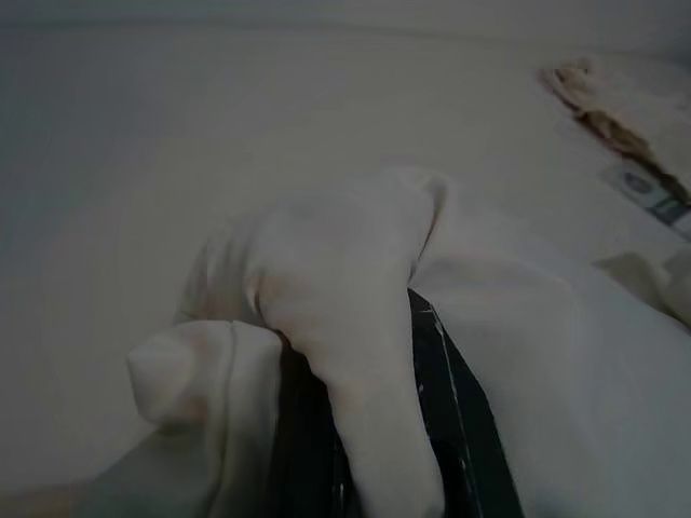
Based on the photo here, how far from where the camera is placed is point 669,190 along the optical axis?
2.316ft

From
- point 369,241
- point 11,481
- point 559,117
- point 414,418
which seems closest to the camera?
point 414,418

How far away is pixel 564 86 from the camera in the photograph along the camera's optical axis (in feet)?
2.83

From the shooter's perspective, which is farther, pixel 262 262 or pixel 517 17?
pixel 517 17

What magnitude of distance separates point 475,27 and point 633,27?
1.321ft

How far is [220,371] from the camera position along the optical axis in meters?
0.08

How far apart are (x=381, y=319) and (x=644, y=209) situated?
0.73 metres

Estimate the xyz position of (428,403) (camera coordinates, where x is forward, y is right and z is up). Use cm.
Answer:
(6.3, 1.1, -2.1)

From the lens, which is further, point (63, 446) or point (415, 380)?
point (63, 446)

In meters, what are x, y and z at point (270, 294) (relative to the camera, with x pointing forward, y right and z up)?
(0.090, -0.017, -0.008)

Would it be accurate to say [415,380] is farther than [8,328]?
No

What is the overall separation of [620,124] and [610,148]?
42 millimetres

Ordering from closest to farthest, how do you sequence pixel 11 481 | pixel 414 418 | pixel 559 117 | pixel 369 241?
pixel 414 418
pixel 369 241
pixel 11 481
pixel 559 117

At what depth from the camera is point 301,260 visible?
0.307 feet

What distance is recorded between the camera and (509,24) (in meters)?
0.98

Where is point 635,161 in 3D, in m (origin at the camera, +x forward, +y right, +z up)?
(0.751, 0.485, 0.164)

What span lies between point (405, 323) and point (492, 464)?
25 mm

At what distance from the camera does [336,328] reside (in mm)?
71

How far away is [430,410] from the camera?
0.206 ft

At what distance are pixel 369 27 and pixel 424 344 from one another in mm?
994

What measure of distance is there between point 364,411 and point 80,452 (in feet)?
1.19

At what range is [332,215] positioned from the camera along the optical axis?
0.378ft

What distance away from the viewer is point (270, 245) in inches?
4.20
